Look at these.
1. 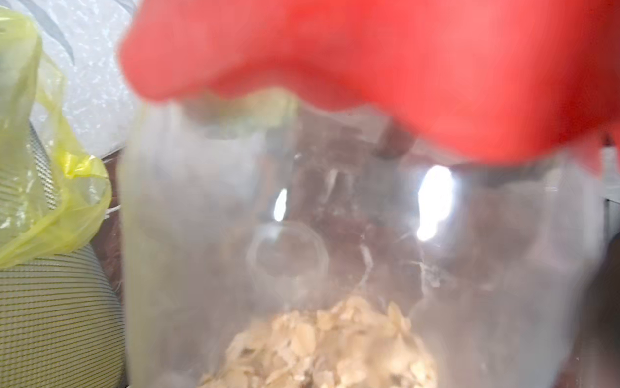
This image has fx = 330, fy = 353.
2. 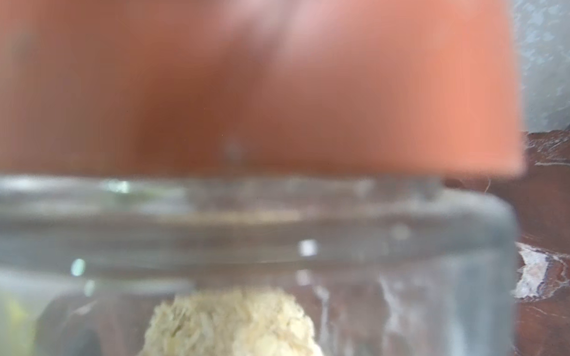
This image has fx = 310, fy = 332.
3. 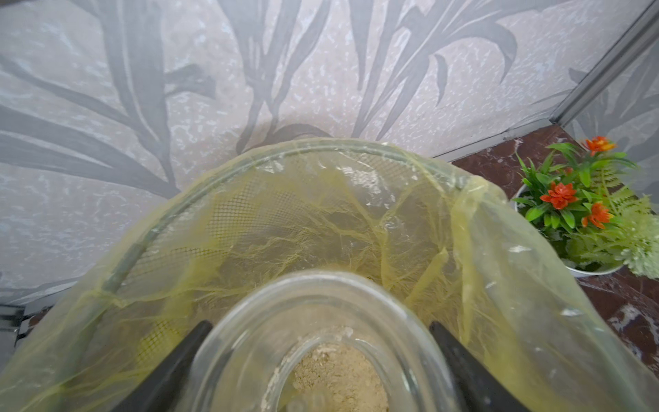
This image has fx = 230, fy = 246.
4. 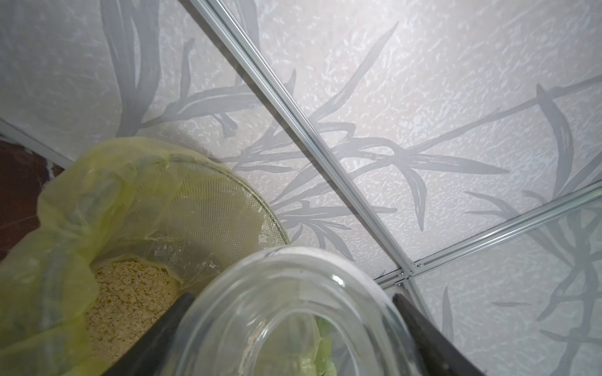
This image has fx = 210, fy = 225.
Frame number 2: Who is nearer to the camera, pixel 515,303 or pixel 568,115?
Of pixel 515,303 and pixel 568,115, nearest the camera position is pixel 515,303.
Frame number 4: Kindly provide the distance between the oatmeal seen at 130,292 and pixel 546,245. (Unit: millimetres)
From the oatmeal seen at 130,292 to pixel 546,245 it is 966 millimeters.
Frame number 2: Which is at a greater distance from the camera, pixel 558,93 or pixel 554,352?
Comparing pixel 554,352 and pixel 558,93, the more distant object is pixel 558,93.
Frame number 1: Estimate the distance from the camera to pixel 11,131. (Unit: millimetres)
The photo places pixel 11,131 at a depth of 159 millimeters.
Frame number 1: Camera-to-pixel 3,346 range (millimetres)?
The estimated depth of pixel 3,346 from the camera is 178 millimeters.
